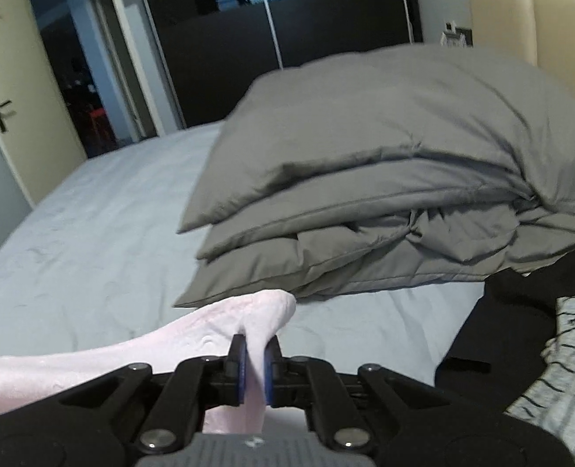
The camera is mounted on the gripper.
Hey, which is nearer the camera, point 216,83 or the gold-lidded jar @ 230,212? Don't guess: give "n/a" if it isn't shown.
n/a

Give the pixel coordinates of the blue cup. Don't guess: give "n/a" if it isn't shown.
n/a

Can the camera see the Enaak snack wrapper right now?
No

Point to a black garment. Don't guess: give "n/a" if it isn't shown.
496,320

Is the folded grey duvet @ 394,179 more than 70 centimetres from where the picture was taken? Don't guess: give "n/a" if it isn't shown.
No

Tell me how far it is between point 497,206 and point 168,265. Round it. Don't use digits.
Fifty-nine centimetres

